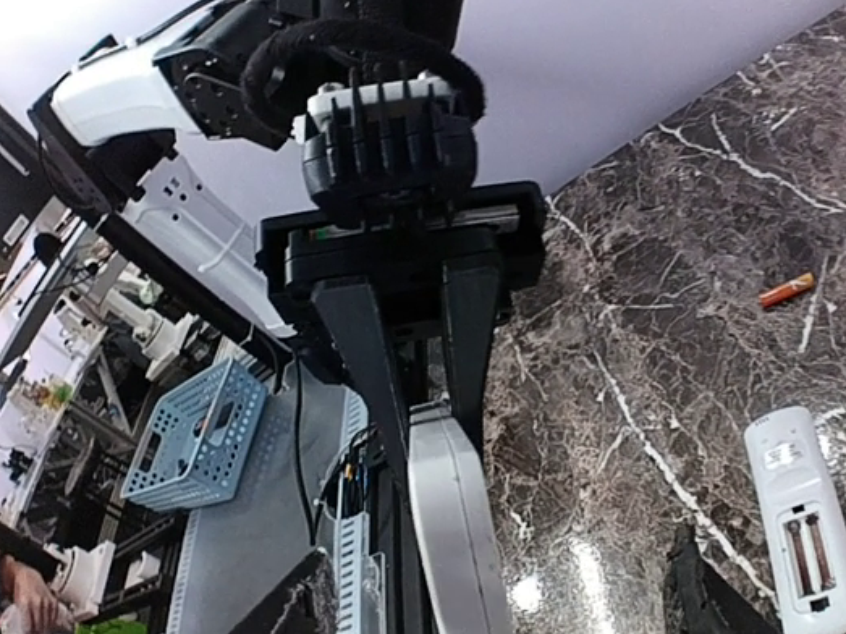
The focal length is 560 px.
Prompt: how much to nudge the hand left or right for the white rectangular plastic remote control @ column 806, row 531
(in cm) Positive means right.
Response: +16.7

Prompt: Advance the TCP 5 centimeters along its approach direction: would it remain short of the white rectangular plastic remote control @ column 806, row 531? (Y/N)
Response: Y

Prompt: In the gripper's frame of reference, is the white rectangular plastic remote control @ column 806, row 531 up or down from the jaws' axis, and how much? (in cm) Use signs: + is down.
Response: +13.5

